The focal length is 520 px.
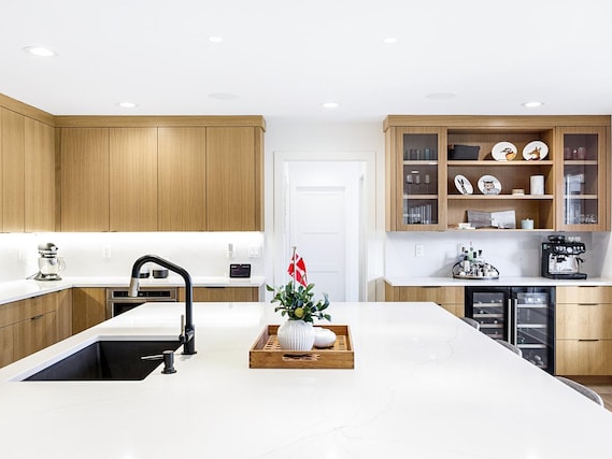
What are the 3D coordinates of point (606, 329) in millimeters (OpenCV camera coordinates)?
(2661, 887, 4580)

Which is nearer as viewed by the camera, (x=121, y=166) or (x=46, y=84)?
(x=46, y=84)

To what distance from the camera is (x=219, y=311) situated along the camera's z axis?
9.66ft

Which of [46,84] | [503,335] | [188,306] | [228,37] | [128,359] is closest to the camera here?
[188,306]

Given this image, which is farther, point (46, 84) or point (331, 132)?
point (331, 132)

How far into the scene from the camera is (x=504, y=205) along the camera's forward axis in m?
5.19

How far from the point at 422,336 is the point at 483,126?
3.16m

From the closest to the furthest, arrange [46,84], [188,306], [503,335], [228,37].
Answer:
[188,306], [228,37], [46,84], [503,335]

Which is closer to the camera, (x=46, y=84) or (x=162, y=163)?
(x=46, y=84)

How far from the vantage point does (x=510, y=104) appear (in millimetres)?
4428

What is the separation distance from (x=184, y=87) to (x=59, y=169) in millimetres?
1812

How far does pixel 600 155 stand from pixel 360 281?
2.77 metres

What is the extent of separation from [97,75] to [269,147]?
195 centimetres

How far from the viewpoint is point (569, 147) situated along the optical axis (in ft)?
16.0

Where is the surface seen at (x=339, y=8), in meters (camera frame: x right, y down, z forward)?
(0.16, -1.06, 2.50)

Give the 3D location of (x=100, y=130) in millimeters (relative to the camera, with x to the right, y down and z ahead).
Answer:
(-1917, -924, 4926)

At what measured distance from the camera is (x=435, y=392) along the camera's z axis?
1494 millimetres

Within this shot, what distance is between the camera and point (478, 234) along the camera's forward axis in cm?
522

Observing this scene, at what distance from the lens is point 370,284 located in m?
5.22

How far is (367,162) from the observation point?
5246 millimetres

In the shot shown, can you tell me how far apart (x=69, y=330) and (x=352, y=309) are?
9.30 ft

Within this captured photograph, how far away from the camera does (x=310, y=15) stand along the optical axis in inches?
102

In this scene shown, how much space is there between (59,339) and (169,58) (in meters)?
2.61
